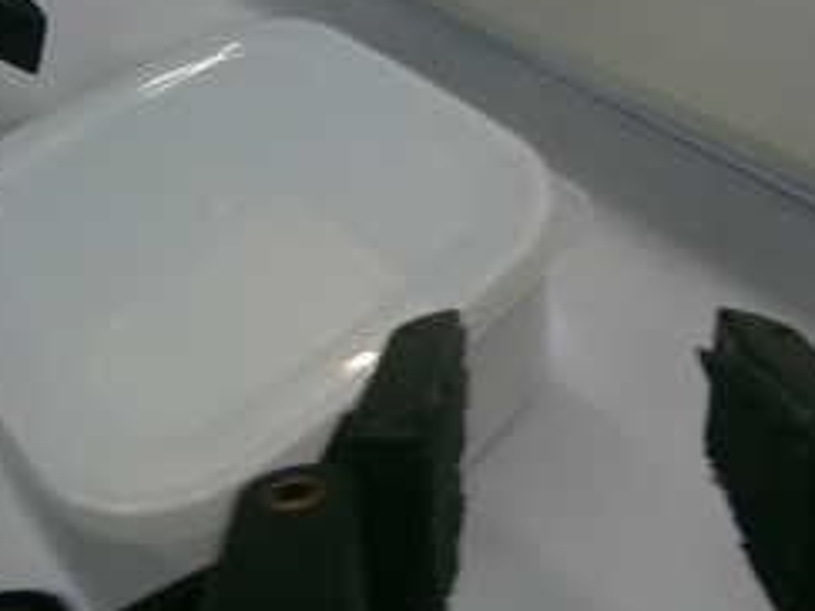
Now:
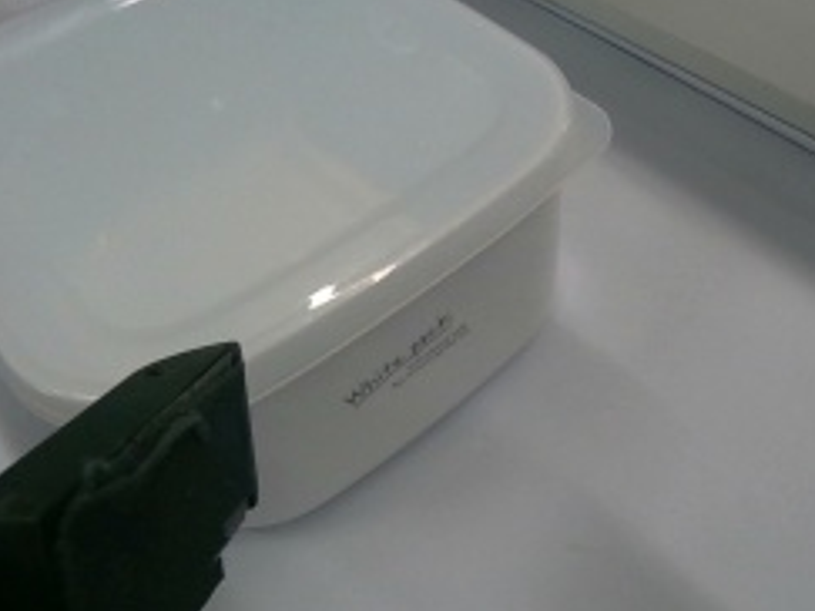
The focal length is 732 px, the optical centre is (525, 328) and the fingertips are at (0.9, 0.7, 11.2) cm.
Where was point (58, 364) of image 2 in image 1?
[89, 476]
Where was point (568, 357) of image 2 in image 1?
[563, 413]
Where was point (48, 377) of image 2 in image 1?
[80, 489]
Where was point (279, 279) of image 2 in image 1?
[302, 371]
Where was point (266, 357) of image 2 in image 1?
[293, 450]
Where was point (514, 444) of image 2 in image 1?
[515, 504]
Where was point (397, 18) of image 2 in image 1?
[385, 109]
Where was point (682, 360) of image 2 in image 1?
[671, 411]
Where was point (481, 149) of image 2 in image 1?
[471, 239]
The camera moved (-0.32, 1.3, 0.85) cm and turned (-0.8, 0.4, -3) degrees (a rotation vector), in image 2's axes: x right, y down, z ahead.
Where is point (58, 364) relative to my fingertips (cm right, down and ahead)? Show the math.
Same point in image 1: (89, 476)
Lens distortion: small
With the camera's turn undone = (89, 476) rotated by (0.8, -0.4, 3) degrees = (76, 443)
Shift in y = 443 - 364 = 79 px
Pixels from centre = 443 - 328 = 115 px
Depth = (focal length · move down - pixels from centre · move ahead) / shift = (732 · 1.3 - 115 · 0.85) / 79 = (951.6 - 97.75) / 79 = 853.85 / 79 = 10.8 cm
Right of the camera = (x - centre x) · depth / focal length = (58 - 525) · 10.8 / 732 = -6.9 cm
Down from the camera = (y - centre y) · depth / focal length = (364 - 328) · 10.8 / 732 = 0.5 cm
From the fingertips = (right, down, depth) - fingertips = (-6.9, 0.5, 10.8) - (0.9, 0.7, 11.2) = (-7.8, -0.2, -0.4) cm
Is that point where the fingertips would close? no
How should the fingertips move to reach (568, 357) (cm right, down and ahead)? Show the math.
Same point in image 1: (563, 413)
Lens distortion: small
With the camera's turn undone = (563, 413) rotated by (0.8, -0.4, 3) degrees = (554, 404)
Shift in y = 404 - 357 = 47 px
Pixels from centre = 404 - 328 = 76 px
Depth = (focal length · move down - pixels from centre · move ahead) / shift = (732 · 1.3 - 76 · 0.85) / 47 = (951.6 - 64.6) / 47 = 887 / 47 = 18.9 cm
Right of the camera = (x - centre x) · depth / focal length = (568 - 525) · 18.9 / 732 = 1.1 cm
Down from the camera = (y - centre y) · depth / focal length = (357 - 328) · 18.9 / 732 = 0.7 cm
From the fingertips = (right, down, depth) - fingertips = (1.1, 0.7, 18.9) - (0.9, 0.7, 11.2) = (0.2, 0.0, 7.7) cm
Is that point where the fingertips would close? no
